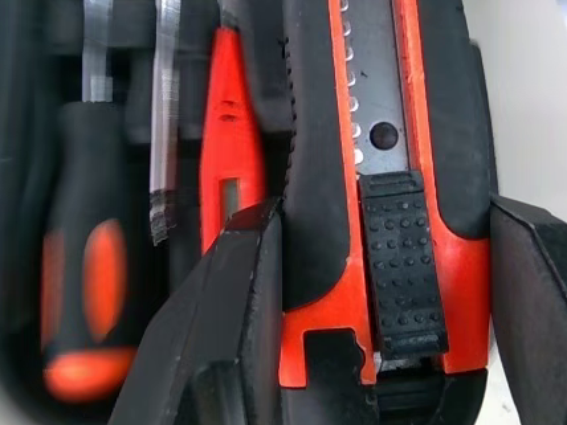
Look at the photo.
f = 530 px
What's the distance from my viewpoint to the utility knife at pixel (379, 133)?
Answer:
The utility knife at pixel (379, 133) sits about 104 mm away.
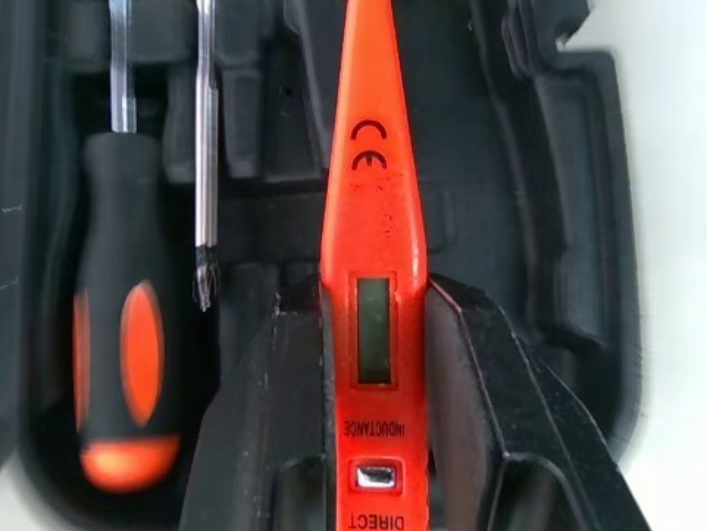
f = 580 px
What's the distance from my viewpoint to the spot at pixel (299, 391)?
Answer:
The spot at pixel (299, 391) sits about 65 mm away.
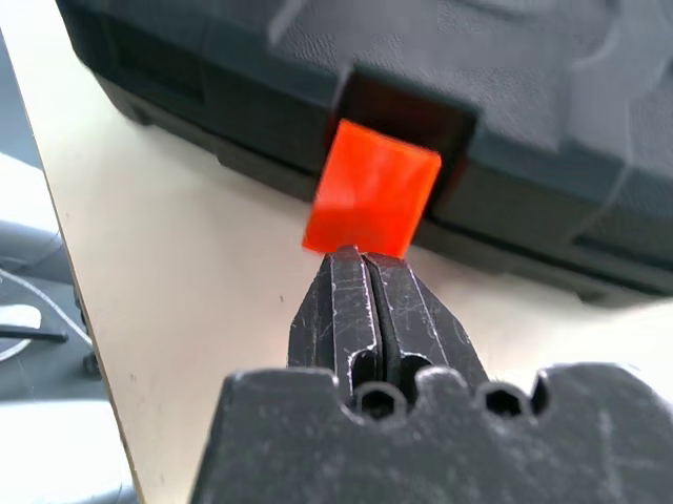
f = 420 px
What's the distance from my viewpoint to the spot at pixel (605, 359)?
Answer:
The spot at pixel (605, 359) sits about 152 mm away.
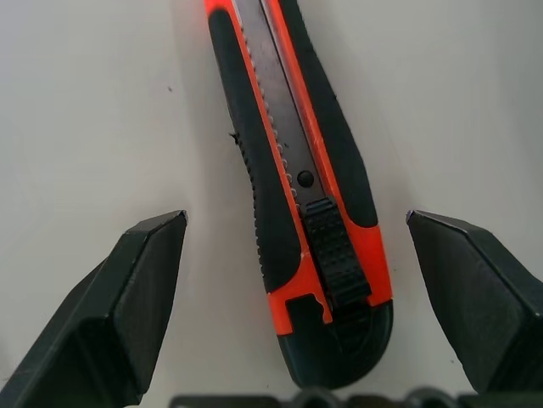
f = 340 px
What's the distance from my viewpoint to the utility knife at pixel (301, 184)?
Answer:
The utility knife at pixel (301, 184) sits about 102 mm away.
